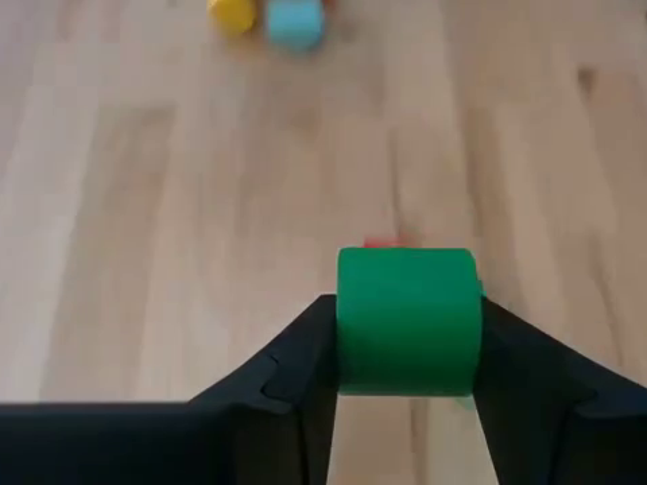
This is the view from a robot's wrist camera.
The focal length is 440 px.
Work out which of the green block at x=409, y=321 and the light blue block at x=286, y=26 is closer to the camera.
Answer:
green block
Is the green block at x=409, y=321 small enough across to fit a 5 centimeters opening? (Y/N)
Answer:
Y.
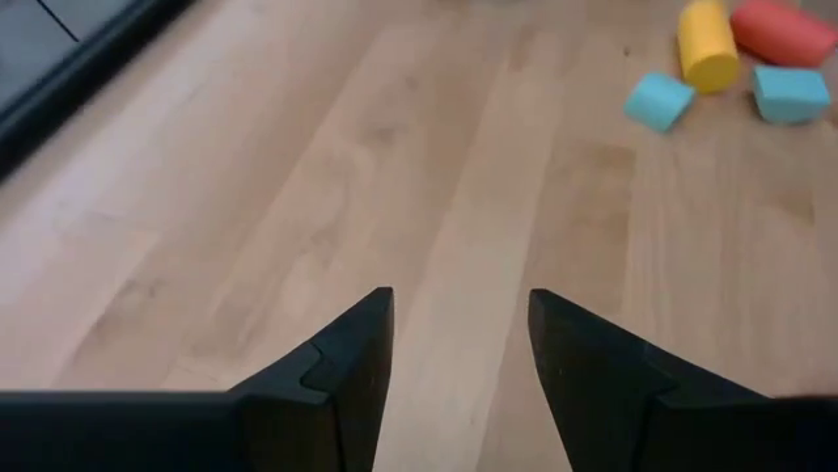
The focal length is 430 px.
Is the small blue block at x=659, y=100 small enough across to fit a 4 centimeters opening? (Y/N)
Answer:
Y.
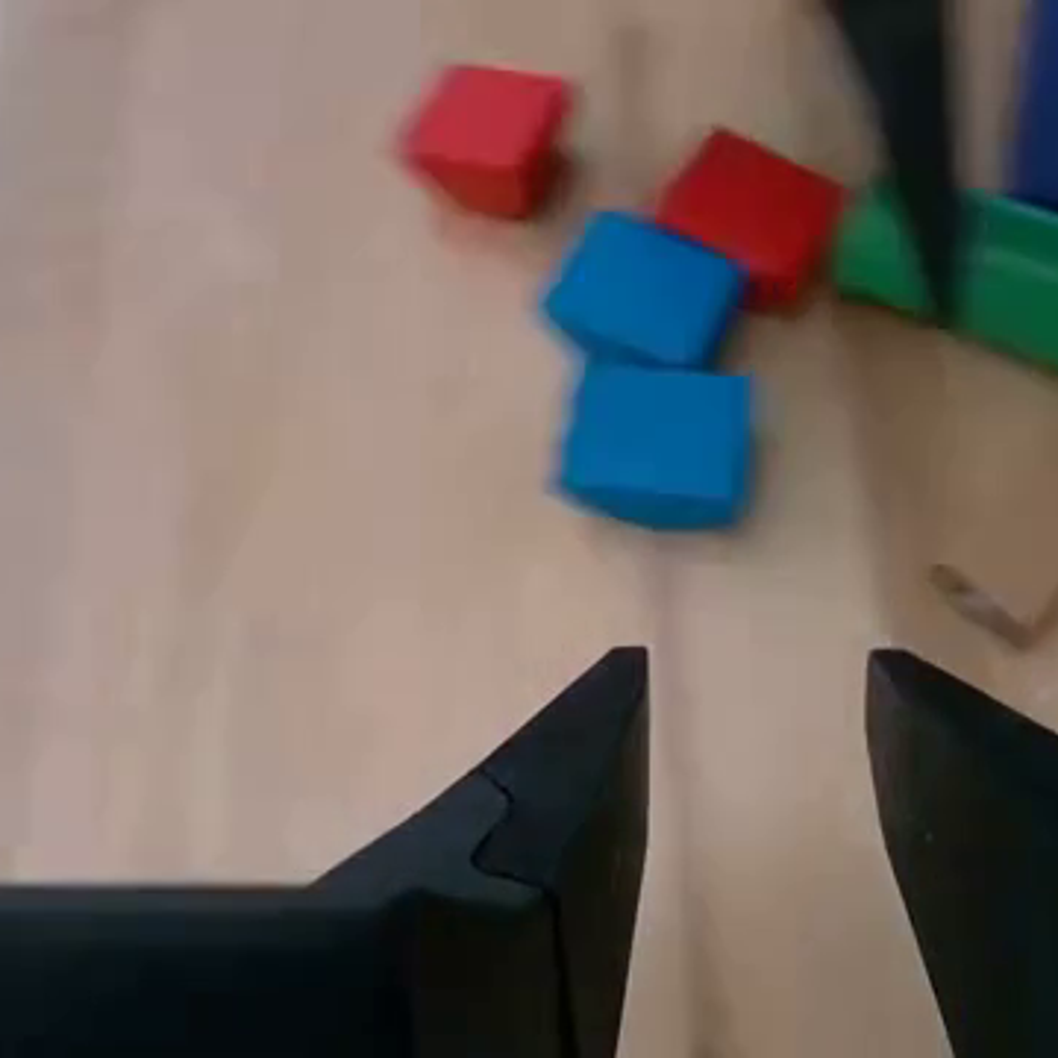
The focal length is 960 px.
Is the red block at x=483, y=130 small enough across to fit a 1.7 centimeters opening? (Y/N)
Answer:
N.
